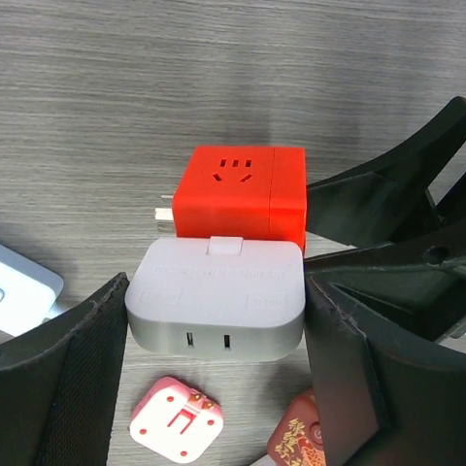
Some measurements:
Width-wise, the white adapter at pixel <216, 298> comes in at 60 mm.
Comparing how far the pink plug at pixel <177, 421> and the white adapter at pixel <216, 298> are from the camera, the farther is the pink plug.
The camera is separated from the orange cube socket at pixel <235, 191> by 165 mm.
